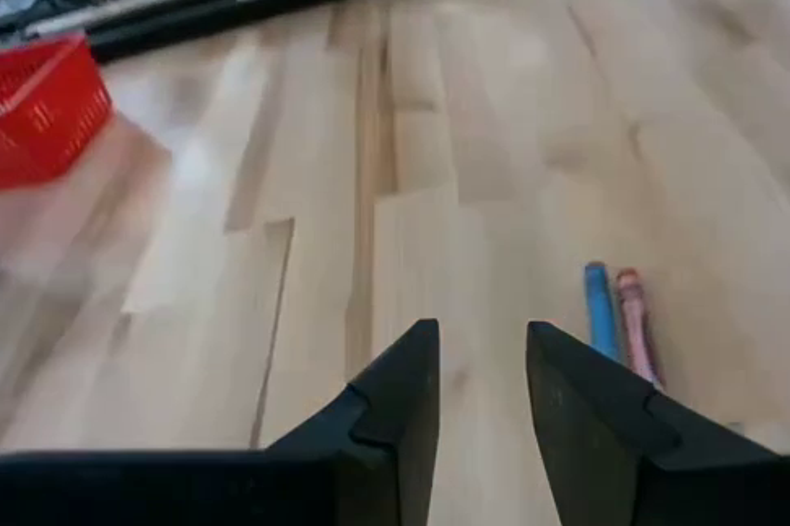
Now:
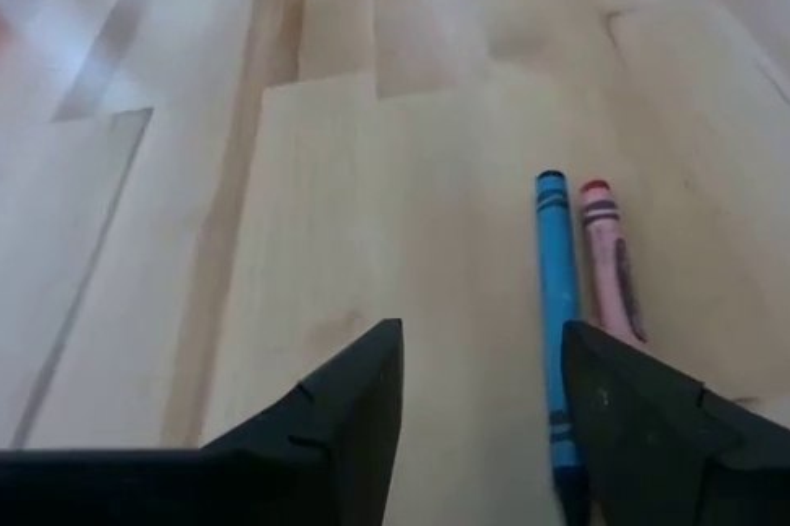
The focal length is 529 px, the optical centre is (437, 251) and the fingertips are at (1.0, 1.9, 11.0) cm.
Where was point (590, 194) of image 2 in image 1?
[623, 279]
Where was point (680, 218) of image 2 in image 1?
[691, 296]
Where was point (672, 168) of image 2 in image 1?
[684, 256]
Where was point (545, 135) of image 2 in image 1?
[588, 231]
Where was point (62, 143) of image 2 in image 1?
[233, 250]
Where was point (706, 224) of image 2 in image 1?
[710, 301]
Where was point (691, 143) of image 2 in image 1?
[699, 236]
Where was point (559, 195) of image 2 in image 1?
[602, 281]
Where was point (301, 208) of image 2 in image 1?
[415, 296]
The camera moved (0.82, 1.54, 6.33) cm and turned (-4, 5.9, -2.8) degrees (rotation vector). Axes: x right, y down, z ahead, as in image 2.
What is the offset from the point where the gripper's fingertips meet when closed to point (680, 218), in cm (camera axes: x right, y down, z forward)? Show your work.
Same point in image 1: (691, 296)
Lens distortion: small
Corrected for the turn = (691, 296) rotated by (4, -5.9, 2.8) degrees = (625, 268)
Parallax in x = 625 − 680 = -55 px
Pixels from centre = 625 − 437 = 188 px
Depth = (focal length × move right − pixels from centre × move ahead) ÷ parallax = (529 × 0.82 − 188 × 6.33) ÷ (-55) = (433.78 − 1190.04) ÷ (-55) = -756.26 ÷ (-55) = 13.8 cm
Right of the camera = (x − centre x) × depth ÷ focal length = (680 − 437) × 13.8 ÷ 529 = 6.3 cm
Down from the camera = (y − centre y) × depth ÷ focal length = (218 − 251) × 13.8 ÷ 529 = -0.9 cm
Offset = (right, down, depth) − fingertips = (6.3, -0.9, 13.8) − (1.0, 1.9, 11.0) = (5.3, -2.8, 2.8) cm
Between the fingers? no
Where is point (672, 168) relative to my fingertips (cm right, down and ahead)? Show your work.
Same point in image 1: (684, 256)
Lens distortion: small
Corrected for the turn = (684, 256) rotated by (4, -5.9, 2.8) degrees = (621, 230)
Parallax in y = 230 − 168 = 62 px
Pixels from centre = 230 − 251 = -21 px
Depth = (focal length × move down − pixels from centre × move ahead) ÷ parallax = (529 × 1.54 − (-21) × 6.33) ÷ 62 = (814.66 − (-132.93)) ÷ 62 = 947.59 ÷ 62 = 15.3 cm
Right of the camera = (x − centre x) × depth ÷ focal length = (672 − 437) × 15.3 ÷ 529 = 6.8 cm
Down from the camera = (y − centre y) × depth ÷ focal length = (168 − 251) × 15.3 ÷ 529 = -2.4 cm
Offset = (right, down, depth) − fingertips = (6.8, -2.4, 15.3) − (1.0, 1.9, 11.0) = (5.8, -4.3, 4.3) cm
Between the fingers? no
